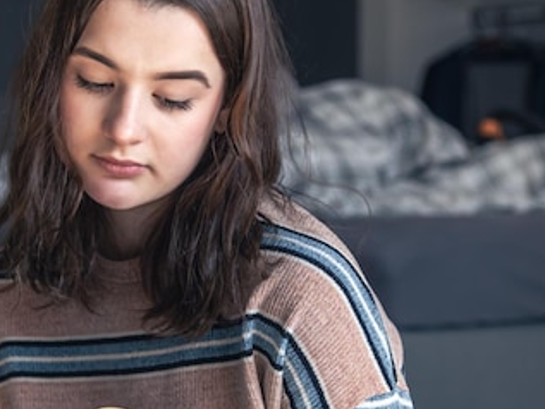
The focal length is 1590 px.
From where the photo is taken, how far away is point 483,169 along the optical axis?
12.6 ft

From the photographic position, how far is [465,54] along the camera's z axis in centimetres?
588

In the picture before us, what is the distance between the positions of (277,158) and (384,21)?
4763 mm

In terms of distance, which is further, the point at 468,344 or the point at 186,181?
the point at 468,344

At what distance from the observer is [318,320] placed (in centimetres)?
108

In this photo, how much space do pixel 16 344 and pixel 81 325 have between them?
2.6 inches

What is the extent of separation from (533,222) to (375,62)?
3.00 meters

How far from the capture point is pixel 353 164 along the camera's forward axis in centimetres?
398

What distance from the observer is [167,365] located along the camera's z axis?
115 centimetres

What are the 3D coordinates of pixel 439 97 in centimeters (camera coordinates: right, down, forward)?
(61, -39, 587)

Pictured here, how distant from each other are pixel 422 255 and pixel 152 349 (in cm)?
159

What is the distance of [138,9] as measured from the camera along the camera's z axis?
3.52ft

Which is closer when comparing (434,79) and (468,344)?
(468,344)

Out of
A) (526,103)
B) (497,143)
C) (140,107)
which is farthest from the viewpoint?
(526,103)

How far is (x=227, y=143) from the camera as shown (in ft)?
3.75

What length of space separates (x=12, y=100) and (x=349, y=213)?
2115 millimetres

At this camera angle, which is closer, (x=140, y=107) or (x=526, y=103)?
(x=140, y=107)

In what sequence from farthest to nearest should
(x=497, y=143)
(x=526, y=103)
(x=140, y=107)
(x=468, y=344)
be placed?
1. (x=526, y=103)
2. (x=497, y=143)
3. (x=468, y=344)
4. (x=140, y=107)

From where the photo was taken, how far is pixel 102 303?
1180 millimetres

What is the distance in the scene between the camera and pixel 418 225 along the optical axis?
2787mm

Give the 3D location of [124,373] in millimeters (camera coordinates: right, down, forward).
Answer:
(-109, 125, 1171)

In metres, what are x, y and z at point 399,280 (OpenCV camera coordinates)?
(0.21, 0.13, 2.69)

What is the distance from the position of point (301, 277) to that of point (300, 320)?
0.10 feet
